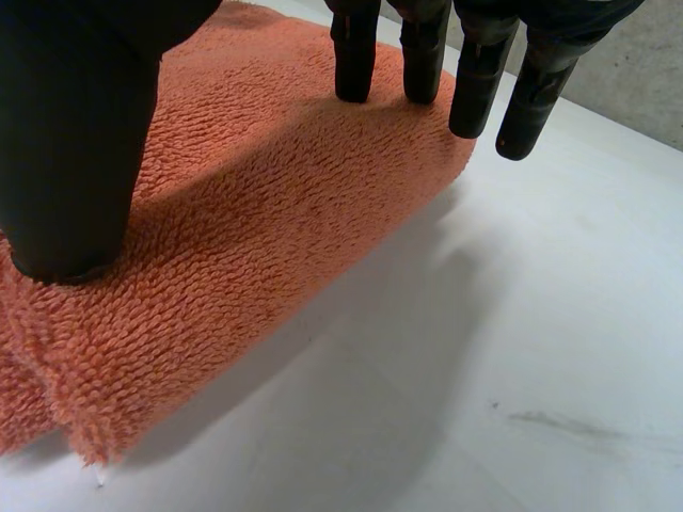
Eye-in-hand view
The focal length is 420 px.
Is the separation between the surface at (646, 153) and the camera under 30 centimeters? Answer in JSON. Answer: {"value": false}
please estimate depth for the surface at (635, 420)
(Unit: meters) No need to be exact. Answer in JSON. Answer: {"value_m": 0.15}
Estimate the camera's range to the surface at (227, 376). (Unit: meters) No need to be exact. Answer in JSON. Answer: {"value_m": 0.13}
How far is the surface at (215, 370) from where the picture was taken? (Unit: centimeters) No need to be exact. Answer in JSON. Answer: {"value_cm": 11}
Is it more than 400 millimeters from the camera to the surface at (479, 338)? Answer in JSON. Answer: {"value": false}
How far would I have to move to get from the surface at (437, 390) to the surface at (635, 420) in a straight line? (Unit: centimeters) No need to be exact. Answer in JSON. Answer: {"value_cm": 8}
